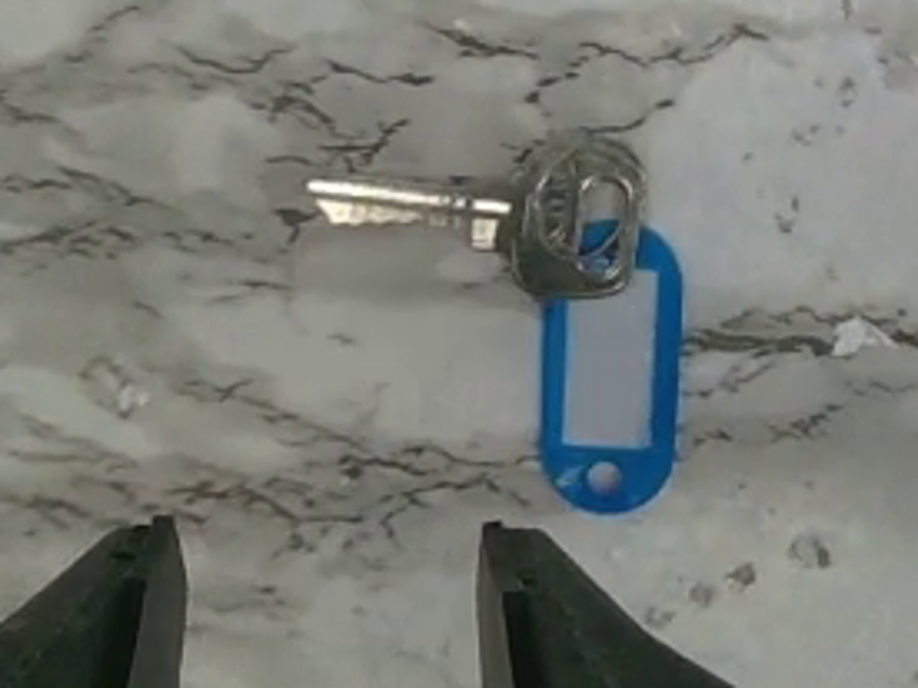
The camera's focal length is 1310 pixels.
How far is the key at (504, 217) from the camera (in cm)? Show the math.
Physical span ≈ 5.1 cm
Endpoints: (324, 217), (640, 217)
Span in the image = 640 - 324 = 316 px
Depth = focal length · physical span / span in the image = 1310 · 5.1 / 316 = 21.1 cm
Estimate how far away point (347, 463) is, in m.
0.224
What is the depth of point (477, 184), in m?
0.210
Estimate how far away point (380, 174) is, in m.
0.211
